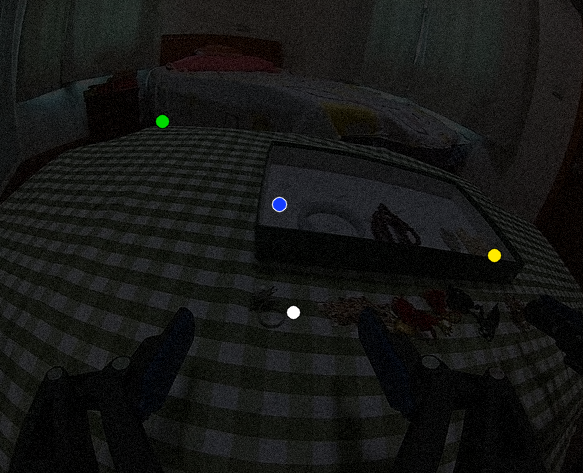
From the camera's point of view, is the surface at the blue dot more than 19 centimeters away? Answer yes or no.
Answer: yes
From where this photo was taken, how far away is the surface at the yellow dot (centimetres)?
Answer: approx. 27.6 centimeters
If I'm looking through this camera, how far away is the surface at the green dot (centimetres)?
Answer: approx. 147.5 centimeters
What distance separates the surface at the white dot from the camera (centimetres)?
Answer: approx. 17.1 centimeters
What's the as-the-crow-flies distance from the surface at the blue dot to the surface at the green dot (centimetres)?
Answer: approx. 167.2 centimeters
